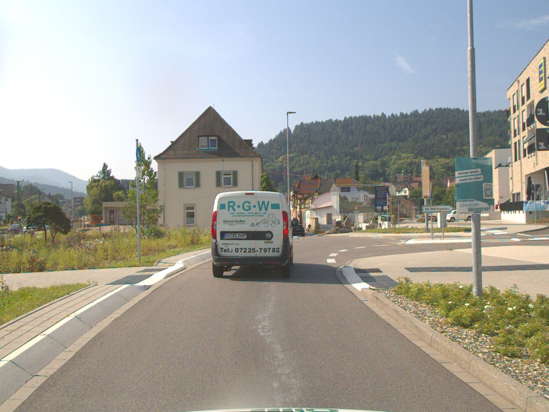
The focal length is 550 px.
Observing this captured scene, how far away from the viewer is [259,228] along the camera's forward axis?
11.7 meters

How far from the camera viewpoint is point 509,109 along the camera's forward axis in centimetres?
7732

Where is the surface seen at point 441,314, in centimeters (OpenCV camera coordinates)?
(223, 139, 749)

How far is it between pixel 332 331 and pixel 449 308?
1782 millimetres

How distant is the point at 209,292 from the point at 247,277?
227 cm

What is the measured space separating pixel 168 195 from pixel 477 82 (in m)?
55.4

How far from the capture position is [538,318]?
6834 millimetres

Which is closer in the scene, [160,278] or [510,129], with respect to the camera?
[160,278]

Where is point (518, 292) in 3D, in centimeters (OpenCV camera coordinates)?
(387, 130, 887)

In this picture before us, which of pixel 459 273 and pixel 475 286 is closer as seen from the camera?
pixel 475 286

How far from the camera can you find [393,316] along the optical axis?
25.5 ft

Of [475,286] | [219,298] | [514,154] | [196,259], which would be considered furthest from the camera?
[514,154]

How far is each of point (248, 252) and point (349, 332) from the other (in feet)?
16.3

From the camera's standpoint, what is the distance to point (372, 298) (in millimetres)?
9230

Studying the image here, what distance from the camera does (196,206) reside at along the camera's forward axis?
6205 centimetres

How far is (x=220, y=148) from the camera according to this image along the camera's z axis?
62.7 meters

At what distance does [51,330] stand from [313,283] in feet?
19.8

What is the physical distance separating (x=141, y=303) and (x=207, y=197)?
53.6 meters

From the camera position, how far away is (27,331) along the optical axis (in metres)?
6.11

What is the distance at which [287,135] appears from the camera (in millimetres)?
37414

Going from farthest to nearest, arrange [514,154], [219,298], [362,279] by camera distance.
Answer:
[514,154] > [362,279] > [219,298]

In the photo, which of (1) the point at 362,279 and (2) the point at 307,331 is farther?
(1) the point at 362,279

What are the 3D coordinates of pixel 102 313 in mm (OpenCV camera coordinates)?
(-2384, 1424, 7652)
